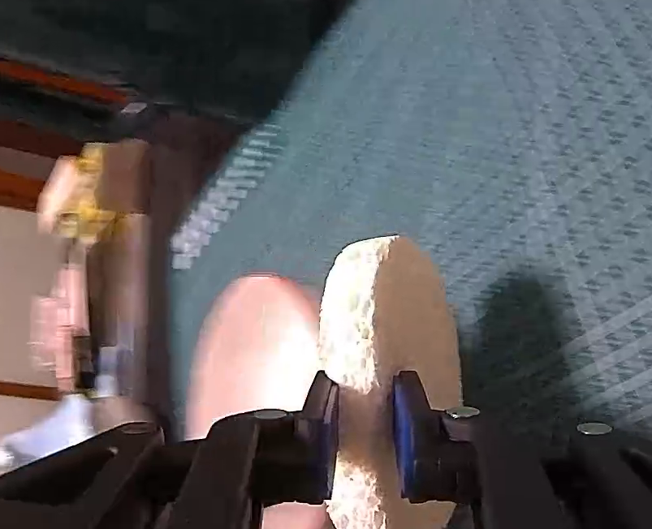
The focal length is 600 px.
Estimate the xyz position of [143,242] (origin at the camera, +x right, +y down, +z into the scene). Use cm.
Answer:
(-17.9, -2.1, 57.4)

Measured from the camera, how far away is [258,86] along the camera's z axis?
0.363 metres

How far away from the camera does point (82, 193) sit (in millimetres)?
586

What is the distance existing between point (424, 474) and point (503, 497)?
0.021 meters

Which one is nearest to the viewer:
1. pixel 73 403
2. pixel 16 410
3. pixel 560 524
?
pixel 560 524

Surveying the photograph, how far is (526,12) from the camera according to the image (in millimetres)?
214

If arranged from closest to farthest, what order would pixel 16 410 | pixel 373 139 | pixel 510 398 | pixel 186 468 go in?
pixel 186 468 → pixel 510 398 → pixel 373 139 → pixel 16 410

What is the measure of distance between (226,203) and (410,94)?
0.628 ft

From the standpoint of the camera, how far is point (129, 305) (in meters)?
0.548

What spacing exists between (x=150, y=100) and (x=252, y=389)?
22.7cm

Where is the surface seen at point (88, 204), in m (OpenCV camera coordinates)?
(-0.240, -0.059, 0.577)

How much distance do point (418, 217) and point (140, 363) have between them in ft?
1.179

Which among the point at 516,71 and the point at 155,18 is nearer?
the point at 516,71

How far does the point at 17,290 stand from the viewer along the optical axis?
1699mm

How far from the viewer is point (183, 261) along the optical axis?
1.577 feet

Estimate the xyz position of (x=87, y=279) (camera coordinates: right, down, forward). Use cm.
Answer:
(-22.5, 1.5, 53.8)

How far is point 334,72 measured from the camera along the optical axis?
0.331 metres

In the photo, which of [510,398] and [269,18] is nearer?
[510,398]

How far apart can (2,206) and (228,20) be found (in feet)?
5.867

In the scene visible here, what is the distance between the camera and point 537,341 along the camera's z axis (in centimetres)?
19.2

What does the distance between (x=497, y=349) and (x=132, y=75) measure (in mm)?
272

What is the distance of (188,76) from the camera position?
0.354 metres

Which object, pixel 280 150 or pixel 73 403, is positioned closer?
pixel 280 150
